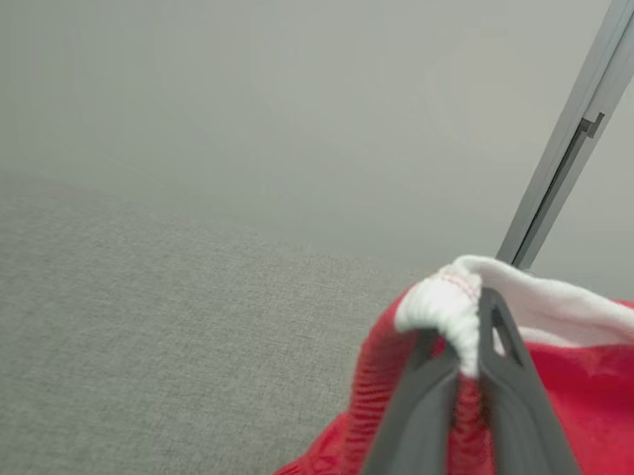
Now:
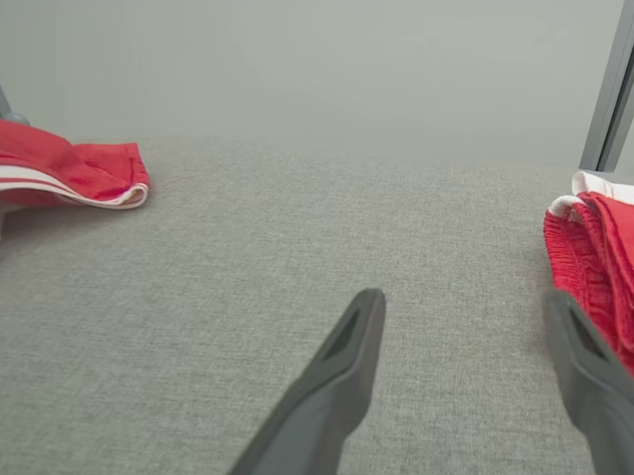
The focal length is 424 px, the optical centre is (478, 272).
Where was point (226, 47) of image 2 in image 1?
[96, 50]
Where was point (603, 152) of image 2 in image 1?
[520, 247]
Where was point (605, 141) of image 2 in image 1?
[525, 237]
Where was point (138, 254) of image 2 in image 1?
out of view
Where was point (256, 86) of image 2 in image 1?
[127, 102]
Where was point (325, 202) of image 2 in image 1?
[131, 342]
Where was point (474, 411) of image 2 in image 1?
out of view
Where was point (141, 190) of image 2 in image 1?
out of view
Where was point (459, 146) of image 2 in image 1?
[368, 216]
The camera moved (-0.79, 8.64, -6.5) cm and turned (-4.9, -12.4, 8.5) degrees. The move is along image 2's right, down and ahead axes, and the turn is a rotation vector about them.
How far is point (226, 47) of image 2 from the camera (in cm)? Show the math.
Same point in image 1: (96, 50)
Lens distortion: too large to triangulate
Estimated depth ≈ 61.0 cm
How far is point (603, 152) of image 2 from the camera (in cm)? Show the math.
Same point in image 1: (520, 247)
Lens distortion: small
With the camera's turn undone = (520, 247) rotated by (4.9, 12.4, -8.5) degrees = (610, 195)
Parallax in y = 195 − 152 = 43 px
Pixels from centre = 195 − 272 = -77 px
Depth = (focal length × move down − pixels from centre × move ahead) ÷ parallax = (424 × 8.64 − (-77) × (-6.5)) ÷ 43 = (3663.36 − 500.5) ÷ 43 = 3162.86 ÷ 43 = 73.6 cm
